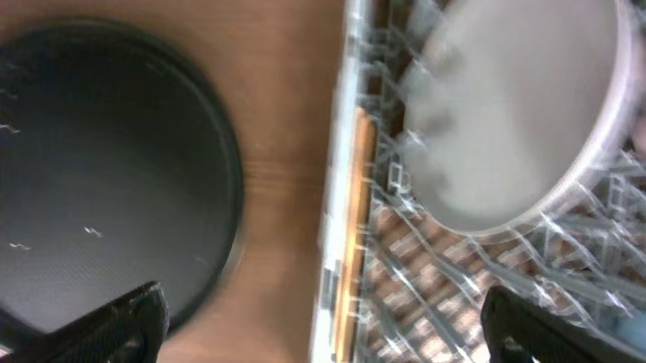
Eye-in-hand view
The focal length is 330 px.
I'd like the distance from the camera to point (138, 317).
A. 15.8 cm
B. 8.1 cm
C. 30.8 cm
B.
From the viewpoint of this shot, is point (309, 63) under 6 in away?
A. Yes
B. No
B.
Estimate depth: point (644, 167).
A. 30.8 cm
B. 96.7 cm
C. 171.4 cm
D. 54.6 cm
A.
